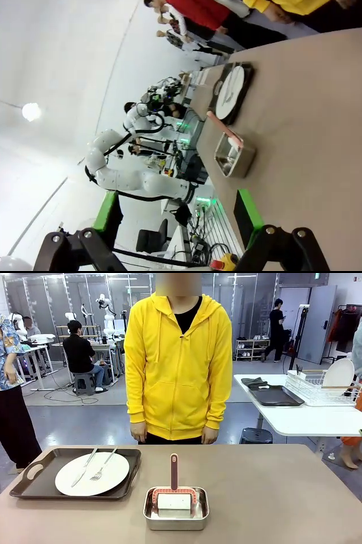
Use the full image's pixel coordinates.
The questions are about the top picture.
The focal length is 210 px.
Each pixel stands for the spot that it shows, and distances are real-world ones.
Prompt: What's the length of the vector from the spot at pixel (343, 113) to the spot at pixel (126, 229)? Tell me briefly.
Response: Just about 3.62 metres.

Prompt: Work out how far the spot at pixel (27, 215) is from the spot at pixel (255, 181). Tell me briefly.
Response: roughly 3.26 metres

Prompt: Please tell me the depth of the spot at pixel (71, 50) as seen from the camera. Tell me briefly.
Response: Roughly 3.84 metres.

Prompt: What's the camera depth reading for the spot at pixel (50, 228)? Tell me briefly.
Response: Approximately 2.43 metres.

